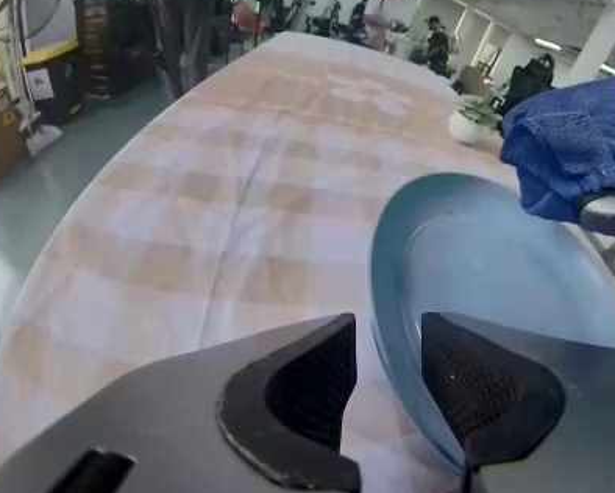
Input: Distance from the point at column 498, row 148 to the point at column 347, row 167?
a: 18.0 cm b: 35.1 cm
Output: b: 35.1 cm
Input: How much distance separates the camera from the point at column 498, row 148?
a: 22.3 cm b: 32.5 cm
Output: b: 32.5 cm
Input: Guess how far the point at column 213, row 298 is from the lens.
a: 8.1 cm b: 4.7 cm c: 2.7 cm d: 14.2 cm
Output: d: 14.2 cm
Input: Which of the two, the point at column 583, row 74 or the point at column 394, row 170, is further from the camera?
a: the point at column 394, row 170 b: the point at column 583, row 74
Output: b: the point at column 583, row 74
